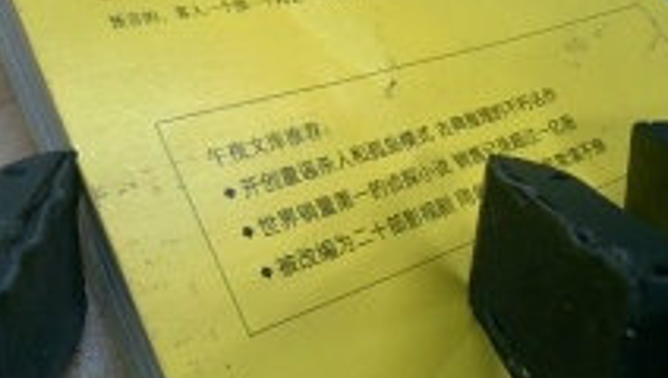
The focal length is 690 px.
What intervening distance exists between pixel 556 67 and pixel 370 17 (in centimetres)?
4.0

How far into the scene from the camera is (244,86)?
9.8 cm

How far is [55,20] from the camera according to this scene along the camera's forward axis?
0.297 ft

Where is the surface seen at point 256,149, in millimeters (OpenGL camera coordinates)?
(-11, 5, -94)

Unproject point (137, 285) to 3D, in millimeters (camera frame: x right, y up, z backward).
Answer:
(-24, -12, -82)

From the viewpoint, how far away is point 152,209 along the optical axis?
0.08m

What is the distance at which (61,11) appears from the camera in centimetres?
9.1

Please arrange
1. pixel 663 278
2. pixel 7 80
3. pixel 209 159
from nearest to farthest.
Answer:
pixel 663 278
pixel 209 159
pixel 7 80

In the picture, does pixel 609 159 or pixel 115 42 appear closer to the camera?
pixel 115 42

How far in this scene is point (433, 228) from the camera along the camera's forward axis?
0.333 ft

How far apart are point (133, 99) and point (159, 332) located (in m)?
0.03

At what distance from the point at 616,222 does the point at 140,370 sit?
0.203 ft

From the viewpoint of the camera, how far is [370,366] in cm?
8.7

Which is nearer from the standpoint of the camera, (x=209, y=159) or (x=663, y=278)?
(x=663, y=278)

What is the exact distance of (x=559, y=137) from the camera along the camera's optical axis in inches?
5.21

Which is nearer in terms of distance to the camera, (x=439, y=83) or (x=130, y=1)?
(x=130, y=1)

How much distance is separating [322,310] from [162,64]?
0.132 feet

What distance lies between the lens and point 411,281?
95mm

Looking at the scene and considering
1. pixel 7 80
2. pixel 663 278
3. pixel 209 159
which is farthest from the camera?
pixel 7 80

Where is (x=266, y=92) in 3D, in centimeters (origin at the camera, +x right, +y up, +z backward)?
(-1.0, 1.4, -9.9)

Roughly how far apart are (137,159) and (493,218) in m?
0.05

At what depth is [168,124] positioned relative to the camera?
0.295 feet
